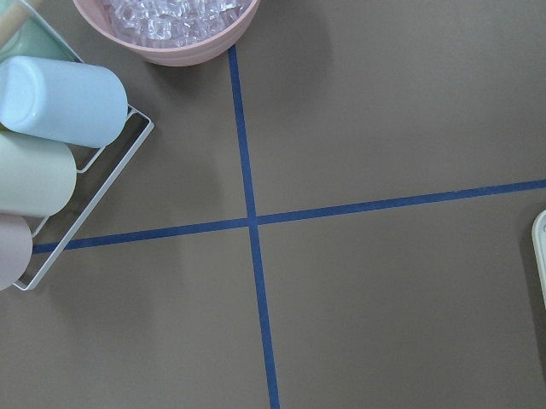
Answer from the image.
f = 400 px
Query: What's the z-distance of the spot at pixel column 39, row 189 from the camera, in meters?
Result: It's 0.322 m away.
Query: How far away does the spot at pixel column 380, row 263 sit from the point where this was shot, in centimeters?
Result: Maybe 43.7 cm.
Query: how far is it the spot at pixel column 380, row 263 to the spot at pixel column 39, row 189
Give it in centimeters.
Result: They're about 33.7 cm apart.
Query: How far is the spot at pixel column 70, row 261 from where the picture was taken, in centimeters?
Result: The camera is 43.0 cm from the spot at pixel column 70, row 261.
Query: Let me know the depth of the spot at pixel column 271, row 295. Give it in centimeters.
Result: Its depth is about 43.1 cm.
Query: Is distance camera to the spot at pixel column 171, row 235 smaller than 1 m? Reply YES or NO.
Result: YES.
